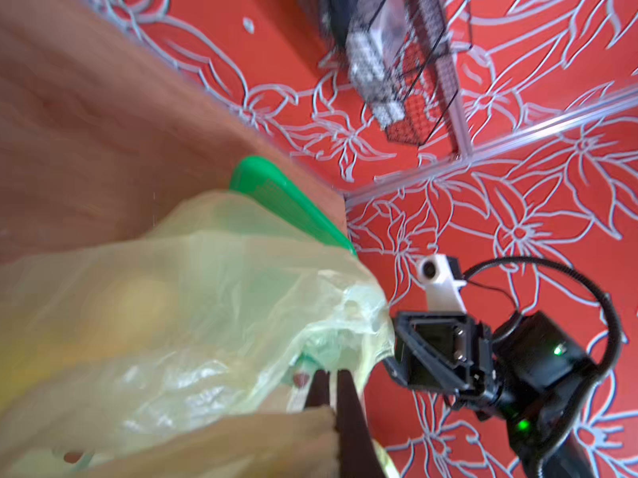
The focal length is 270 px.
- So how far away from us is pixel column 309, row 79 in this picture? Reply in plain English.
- From where the picture was taken, pixel column 309, row 79 is about 50.6 centimetres away.
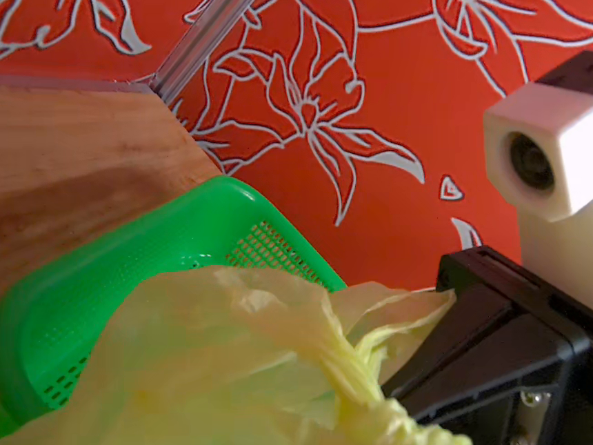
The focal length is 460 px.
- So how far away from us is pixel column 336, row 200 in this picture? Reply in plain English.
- From where the picture was taken, pixel column 336, row 200 is about 77.5 centimetres away.
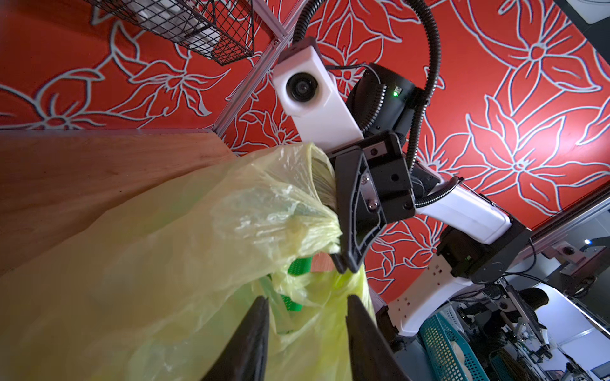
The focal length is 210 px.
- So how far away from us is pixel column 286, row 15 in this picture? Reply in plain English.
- From where the picture was taken, pixel column 286, row 15 is about 64.8 centimetres away.
